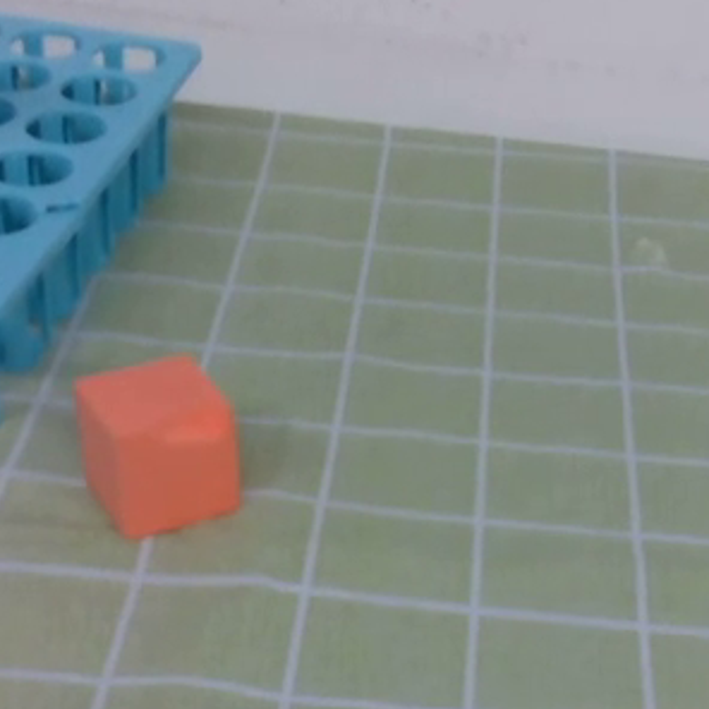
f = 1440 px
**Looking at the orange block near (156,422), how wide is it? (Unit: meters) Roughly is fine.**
0.05

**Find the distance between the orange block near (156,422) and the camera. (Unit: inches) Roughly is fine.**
16

